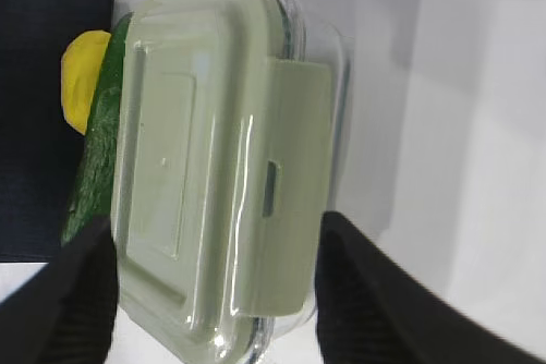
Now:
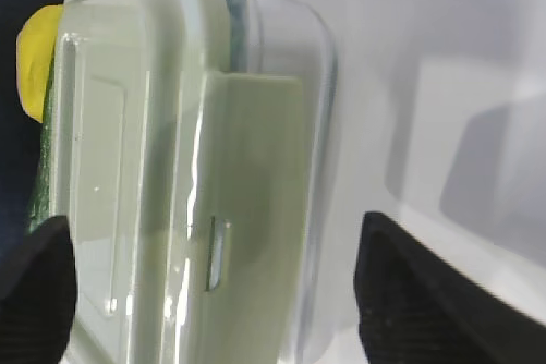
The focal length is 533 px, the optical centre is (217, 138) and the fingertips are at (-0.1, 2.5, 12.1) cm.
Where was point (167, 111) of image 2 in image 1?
[235, 90]
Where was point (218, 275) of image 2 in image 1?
[272, 204]
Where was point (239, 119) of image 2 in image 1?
[289, 93]
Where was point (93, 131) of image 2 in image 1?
[160, 115]
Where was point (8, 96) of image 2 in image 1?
[51, 108]
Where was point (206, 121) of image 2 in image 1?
[267, 93]
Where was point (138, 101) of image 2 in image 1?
[210, 85]
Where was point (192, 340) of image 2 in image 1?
[252, 251]
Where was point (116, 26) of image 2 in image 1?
[190, 32]
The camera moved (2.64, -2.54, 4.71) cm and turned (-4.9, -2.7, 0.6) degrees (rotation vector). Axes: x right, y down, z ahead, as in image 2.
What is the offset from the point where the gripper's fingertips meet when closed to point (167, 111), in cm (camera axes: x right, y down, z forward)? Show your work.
Same point in image 1: (235, 90)
Lens distortion: small
Corrected for the turn = (235, 90) rotated by (4.9, 2.7, -0.6) degrees = (260, 43)
Disparity in x = 260 - 167 = 93 px
Pixels from centre = 260 - 217 = 43 px
Depth = (focal length * move right - pixels from centre * move ahead) / disparity = (533 * 2.64 - 43 * 4.71) / 93 = (1407.12 - 202.53) / 93 = 1204.59 / 93 = 13.0 cm
Right of the camera = (x - centre x) * depth / focal length = (167 - 217) * 13.0 / 533 = -1.2 cm
Down from the camera = (y - centre y) * depth / focal length = (111 - 138) * 13.0 / 533 = -0.7 cm
From the fingertips = (right, down, depth) - fingertips = (-1.2, -0.7, 13.0) - (-0.1, 2.5, 12.1) = (-1.1, -3.2, 0.9) cm
Is that point where the fingertips would close? no
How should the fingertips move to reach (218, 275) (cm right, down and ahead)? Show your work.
Same point in image 1: (272, 204)
Lens distortion: small
Corrected for the turn = (272, 204) rotated by (4.9, 2.7, -0.6) degrees = (298, 158)
Disparity in y = 158 - 275 = -117 px
Pixels from centre = 158 - 138 = 20 px
Depth = (focal length * move down - pixels from centre * move ahead) / disparity = (533 * (-2.54) - 20 * 4.71) / (-117) = (-1353.82 - 94.2) / (-117) = -1448.02 / (-117) = 12.4 cm
Right of the camera = (x - centre x) * depth / focal length = (218 - 217) * 12.4 / 533 = 0.0 cm
Down from the camera = (y - centre y) * depth / focal length = (275 - 138) * 12.4 / 533 = 3.2 cm
From the fingertips = (right, down, depth) - fingertips = (0.0, 3.2, 12.4) - (-0.1, 2.5, 12.1) = (0.1, 0.7, 0.3) cm
Is that point where the fingertips would close? yes
